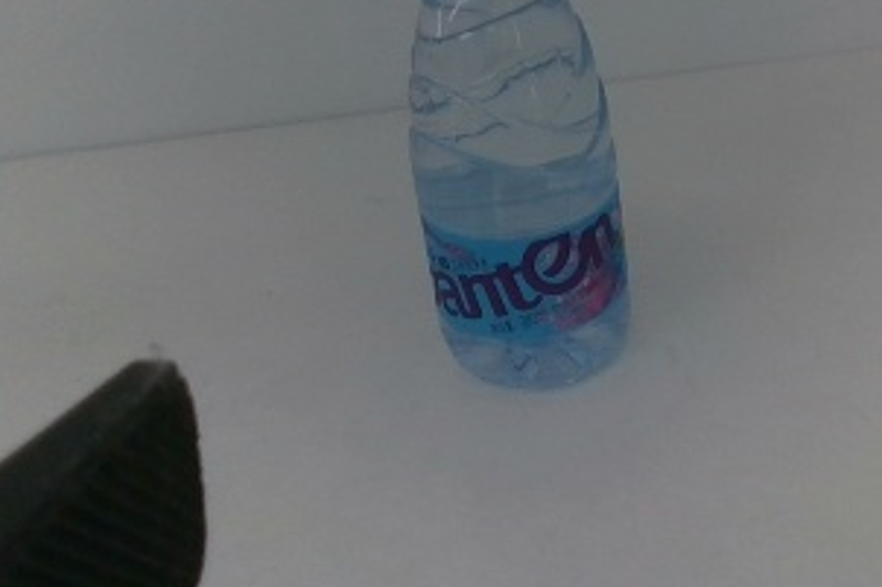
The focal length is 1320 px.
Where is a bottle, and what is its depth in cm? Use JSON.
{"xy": [509, 135], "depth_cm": 39.4}
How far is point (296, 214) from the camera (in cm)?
56.8
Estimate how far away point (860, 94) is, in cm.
61.7
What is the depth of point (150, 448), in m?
0.104
